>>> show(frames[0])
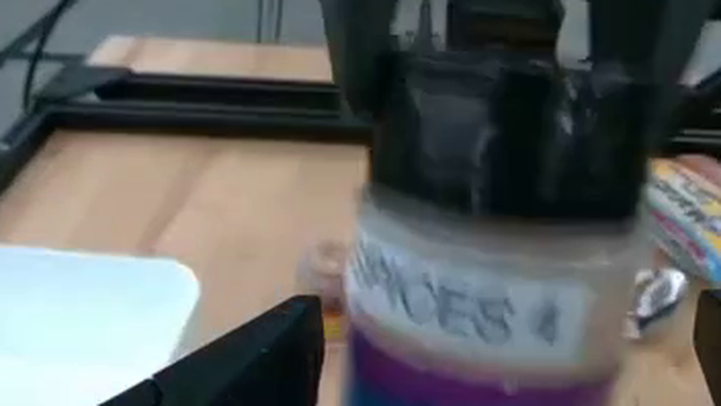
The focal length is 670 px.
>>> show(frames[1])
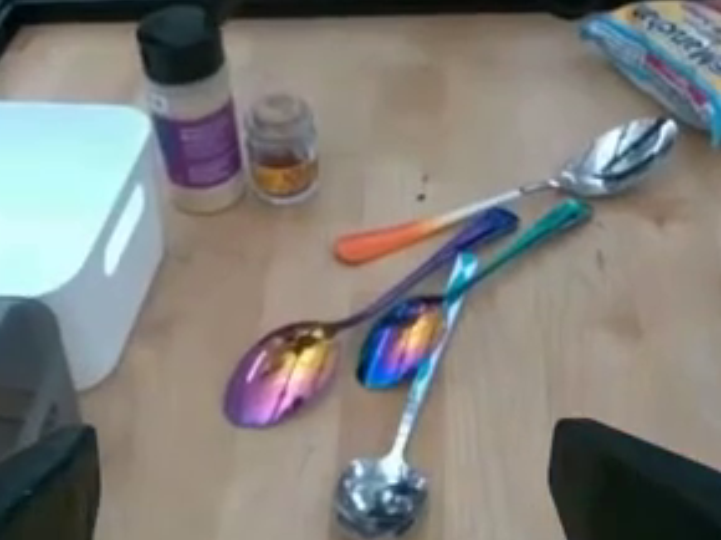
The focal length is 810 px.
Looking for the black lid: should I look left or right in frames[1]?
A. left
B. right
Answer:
A.
